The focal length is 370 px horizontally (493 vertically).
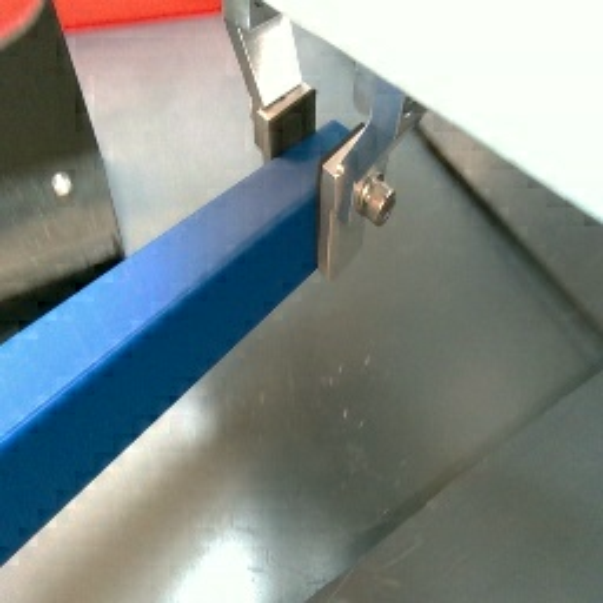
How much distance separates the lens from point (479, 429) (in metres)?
0.164

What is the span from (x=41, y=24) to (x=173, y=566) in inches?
7.86

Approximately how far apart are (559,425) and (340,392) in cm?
9.0

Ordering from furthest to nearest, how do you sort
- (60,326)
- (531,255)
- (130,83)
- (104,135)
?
(130,83), (104,135), (531,255), (60,326)

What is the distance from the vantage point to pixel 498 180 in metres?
0.221

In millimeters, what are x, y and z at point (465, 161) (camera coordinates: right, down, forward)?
(110, -68, 236)

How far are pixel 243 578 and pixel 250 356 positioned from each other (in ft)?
0.229

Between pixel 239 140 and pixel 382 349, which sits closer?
pixel 382 349

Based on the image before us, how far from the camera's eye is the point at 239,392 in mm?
166

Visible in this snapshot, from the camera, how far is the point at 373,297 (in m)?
0.195

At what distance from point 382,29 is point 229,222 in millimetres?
61

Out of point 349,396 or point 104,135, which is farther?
point 104,135

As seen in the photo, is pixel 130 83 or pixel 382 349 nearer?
pixel 382 349

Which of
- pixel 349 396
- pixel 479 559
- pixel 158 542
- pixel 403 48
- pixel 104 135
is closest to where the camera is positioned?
pixel 403 48

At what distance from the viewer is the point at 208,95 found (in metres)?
0.276

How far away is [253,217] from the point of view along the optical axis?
0.111 metres

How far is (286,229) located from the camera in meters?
0.114

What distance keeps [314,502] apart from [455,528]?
0.052 metres

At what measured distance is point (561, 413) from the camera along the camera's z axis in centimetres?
15.5

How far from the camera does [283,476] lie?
150 millimetres

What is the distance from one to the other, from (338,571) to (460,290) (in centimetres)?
12.7

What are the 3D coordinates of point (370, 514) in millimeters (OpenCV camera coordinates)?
(30, 63, 145)

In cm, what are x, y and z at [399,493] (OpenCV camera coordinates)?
(4.3, 5.9, 14.9)
